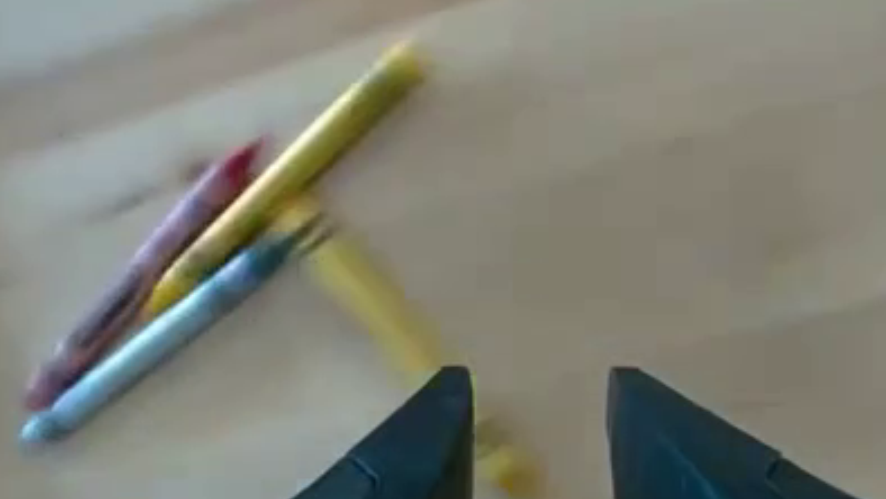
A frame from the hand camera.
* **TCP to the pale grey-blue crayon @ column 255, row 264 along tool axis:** 70 mm.
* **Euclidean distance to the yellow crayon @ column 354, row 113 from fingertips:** 92 mm.
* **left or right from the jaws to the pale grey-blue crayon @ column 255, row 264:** Left.
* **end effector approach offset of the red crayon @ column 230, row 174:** 77 mm.
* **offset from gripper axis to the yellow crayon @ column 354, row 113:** Left: 40 mm, up: 34 mm.
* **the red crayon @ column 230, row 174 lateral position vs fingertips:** Left: 71 mm.
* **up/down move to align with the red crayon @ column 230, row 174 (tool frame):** Up: 19 mm.
